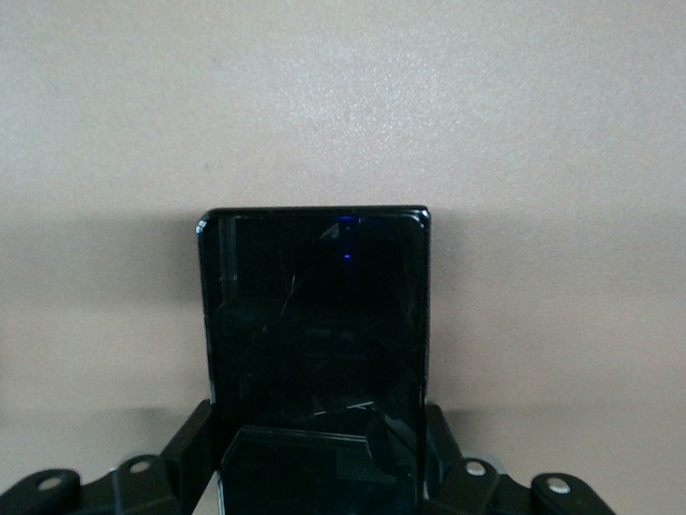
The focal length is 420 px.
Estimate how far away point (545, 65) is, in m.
0.125
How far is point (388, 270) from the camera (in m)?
0.121
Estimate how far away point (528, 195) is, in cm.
13.3
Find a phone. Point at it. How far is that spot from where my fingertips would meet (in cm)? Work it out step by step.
Where the fingertips would meet: at (320, 419), depth ≈ 16.4 cm
Phone: at (315, 292), depth ≈ 12.4 cm
Ahead = object depth − fingertip depth = 12.4 − 16.4 = -4.0 cm
Right of the fingertips ≈ 0.1 cm
Down from the fingertips ≈ -5.3 cm
Total distance = √(ahead² + right² + down²) = √((-4.0)² + 0.1² + (-5.3)²) = 6.6 cm
